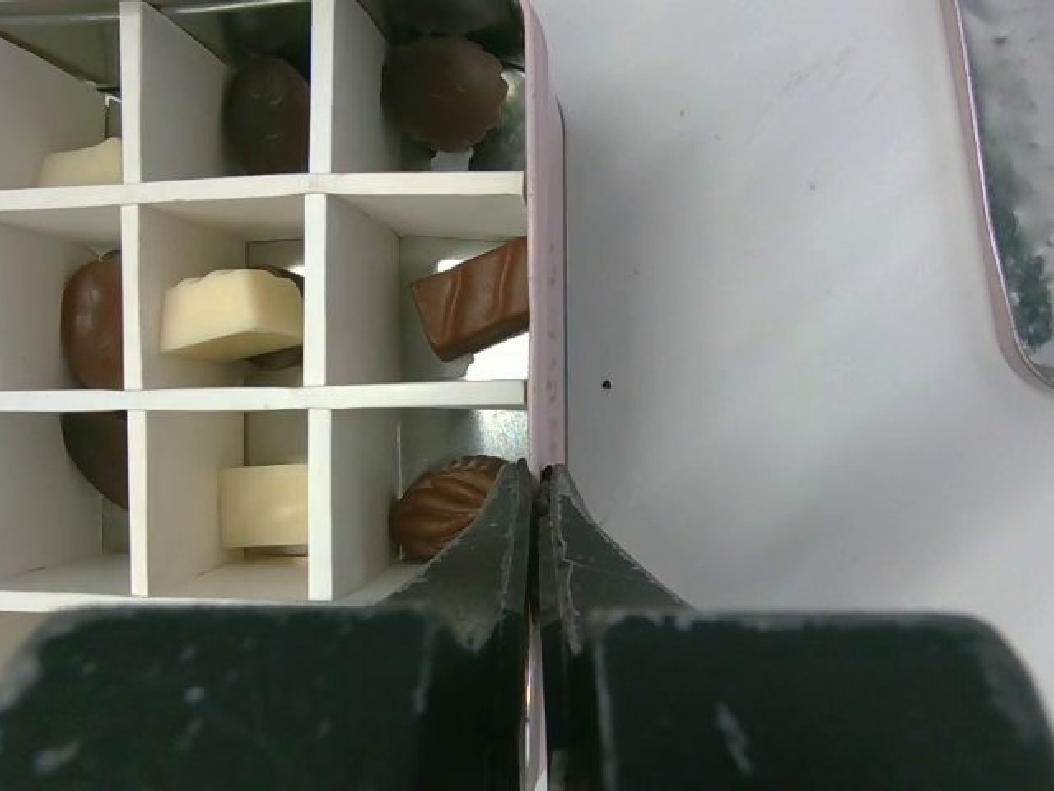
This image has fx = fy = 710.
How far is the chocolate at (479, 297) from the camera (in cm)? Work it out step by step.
Physical span ≈ 2.1 cm
Opposite edges: (465, 262), (498, 341)
Apparent span = √((498 − 465)² + (341 − 262)²) = 86 px
Distance = focal length × physical span / apparent span = 710 × 2.1 / 86 = 17.3 cm
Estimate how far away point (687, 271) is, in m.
0.213
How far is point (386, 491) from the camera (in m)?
0.184
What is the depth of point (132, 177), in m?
0.158
